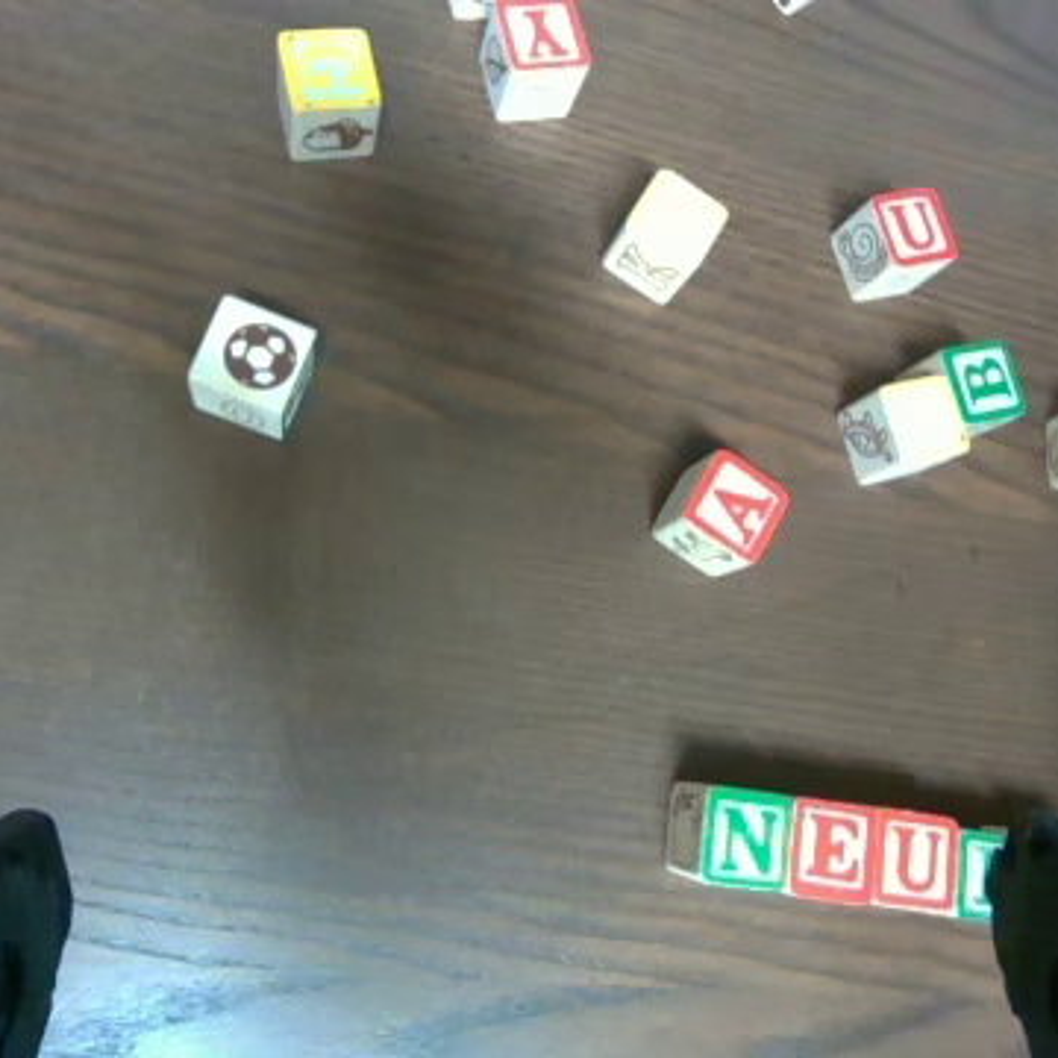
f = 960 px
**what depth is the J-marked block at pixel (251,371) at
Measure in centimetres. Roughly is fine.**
29 centimetres from the camera.

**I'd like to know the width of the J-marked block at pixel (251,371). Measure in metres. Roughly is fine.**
Looks like 0.03 metres.

